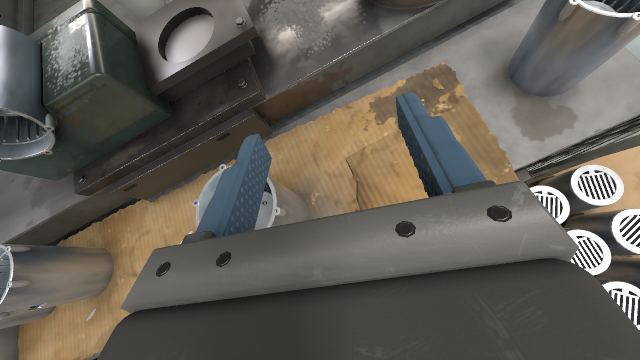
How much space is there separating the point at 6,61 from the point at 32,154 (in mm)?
95

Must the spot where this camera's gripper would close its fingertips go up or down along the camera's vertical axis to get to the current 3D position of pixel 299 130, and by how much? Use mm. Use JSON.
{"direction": "up", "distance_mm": 44}

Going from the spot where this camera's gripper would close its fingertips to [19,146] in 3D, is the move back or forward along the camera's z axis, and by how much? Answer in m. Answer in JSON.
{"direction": "forward", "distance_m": 0.134}

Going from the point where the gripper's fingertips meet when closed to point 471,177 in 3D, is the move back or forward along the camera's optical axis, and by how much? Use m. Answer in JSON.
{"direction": "back", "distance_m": 0.069}

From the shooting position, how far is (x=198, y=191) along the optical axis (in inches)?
15.68

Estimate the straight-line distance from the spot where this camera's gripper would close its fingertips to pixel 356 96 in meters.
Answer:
0.246

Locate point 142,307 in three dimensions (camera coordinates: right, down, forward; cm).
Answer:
(-4.9, 3.5, 7.0)

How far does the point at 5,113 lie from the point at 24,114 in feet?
0.251

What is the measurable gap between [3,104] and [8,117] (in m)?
0.093

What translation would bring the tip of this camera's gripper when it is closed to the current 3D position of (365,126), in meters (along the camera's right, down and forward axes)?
(0.059, -0.045, 0.203)

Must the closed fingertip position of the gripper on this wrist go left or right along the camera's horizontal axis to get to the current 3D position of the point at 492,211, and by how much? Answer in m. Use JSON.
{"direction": "right", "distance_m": 0.035}

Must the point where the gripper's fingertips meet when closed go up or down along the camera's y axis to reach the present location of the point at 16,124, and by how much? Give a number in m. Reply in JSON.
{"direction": "up", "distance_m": 0.034}

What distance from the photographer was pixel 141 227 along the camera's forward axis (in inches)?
16.09

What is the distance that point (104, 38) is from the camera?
28.2 centimetres

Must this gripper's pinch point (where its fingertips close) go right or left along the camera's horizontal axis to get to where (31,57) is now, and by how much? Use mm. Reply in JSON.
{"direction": "left", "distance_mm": 321}

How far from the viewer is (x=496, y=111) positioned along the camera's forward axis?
0.319 metres

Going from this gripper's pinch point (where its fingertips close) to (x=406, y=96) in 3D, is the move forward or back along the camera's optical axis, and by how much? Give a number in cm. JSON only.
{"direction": "back", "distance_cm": 2.1}

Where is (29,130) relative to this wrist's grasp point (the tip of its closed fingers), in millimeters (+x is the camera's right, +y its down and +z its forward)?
(-341, -27, 142)

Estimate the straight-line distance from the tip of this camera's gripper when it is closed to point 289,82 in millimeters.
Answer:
210

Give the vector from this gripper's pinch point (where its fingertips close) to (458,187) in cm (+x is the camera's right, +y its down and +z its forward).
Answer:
(3.9, 3.2, -7.2)
